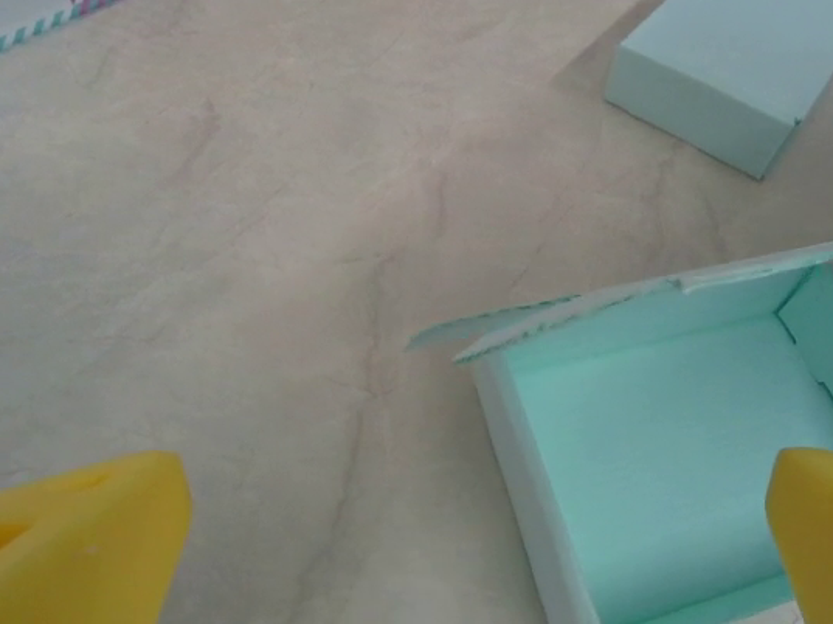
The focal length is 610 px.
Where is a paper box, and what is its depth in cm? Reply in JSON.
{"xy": [726, 65], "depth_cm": 32.5}
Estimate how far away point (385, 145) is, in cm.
33.2
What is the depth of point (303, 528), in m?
0.218
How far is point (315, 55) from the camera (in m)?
0.372
